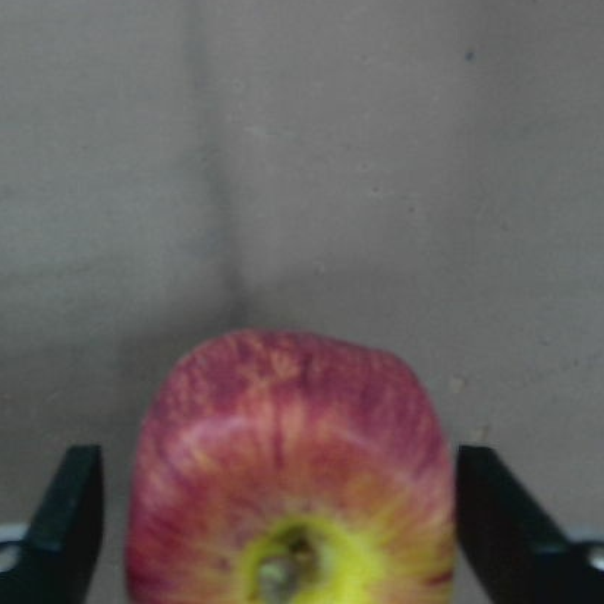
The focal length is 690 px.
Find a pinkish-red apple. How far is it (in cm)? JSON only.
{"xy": [292, 483], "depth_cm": 10.9}
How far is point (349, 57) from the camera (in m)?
0.156
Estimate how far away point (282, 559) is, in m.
0.111
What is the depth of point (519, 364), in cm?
16.7
